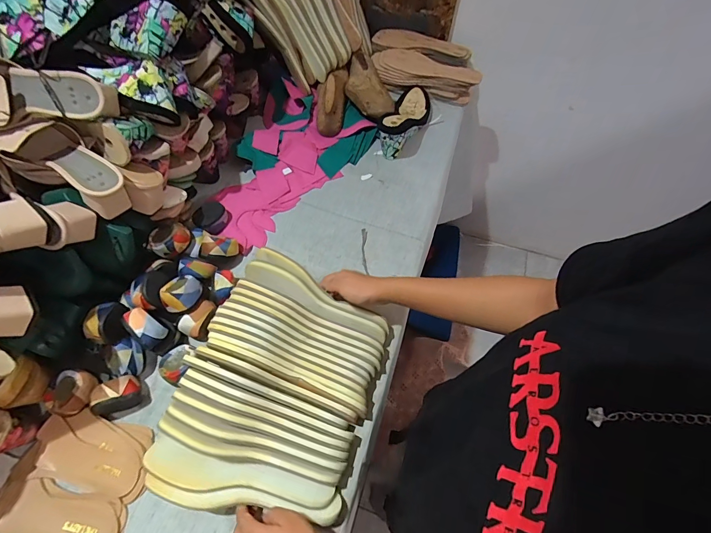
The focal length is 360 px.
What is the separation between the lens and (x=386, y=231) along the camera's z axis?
2.263 feet

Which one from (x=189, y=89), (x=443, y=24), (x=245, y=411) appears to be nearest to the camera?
(x=245, y=411)

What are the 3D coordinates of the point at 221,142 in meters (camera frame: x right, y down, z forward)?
(-0.270, -0.250, 0.719)

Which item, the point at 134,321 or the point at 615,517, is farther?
the point at 134,321

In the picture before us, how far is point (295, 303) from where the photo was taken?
53.8cm

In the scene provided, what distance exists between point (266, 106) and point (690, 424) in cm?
88.7

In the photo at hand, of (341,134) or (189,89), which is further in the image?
(341,134)

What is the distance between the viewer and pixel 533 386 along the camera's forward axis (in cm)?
21.9

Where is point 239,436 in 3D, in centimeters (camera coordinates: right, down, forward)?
(-14.7, 21.6, 45.3)

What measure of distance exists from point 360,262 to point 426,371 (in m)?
0.602

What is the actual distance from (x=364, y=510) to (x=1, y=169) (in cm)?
119.1

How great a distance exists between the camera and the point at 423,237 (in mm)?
671

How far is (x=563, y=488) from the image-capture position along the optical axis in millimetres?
180

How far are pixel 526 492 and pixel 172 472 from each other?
42.3 cm

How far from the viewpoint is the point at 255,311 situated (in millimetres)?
518

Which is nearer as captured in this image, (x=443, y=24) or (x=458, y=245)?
(x=443, y=24)

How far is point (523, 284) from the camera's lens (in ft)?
1.361

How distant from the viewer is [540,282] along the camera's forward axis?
1.323 ft

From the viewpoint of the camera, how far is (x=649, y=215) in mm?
1051

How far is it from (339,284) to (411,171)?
1.157ft

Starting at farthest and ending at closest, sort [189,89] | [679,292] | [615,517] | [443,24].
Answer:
[443,24] → [189,89] → [679,292] → [615,517]

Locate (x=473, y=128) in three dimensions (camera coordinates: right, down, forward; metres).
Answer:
(0.342, -0.402, 1.037)

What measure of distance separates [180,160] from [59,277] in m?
0.265
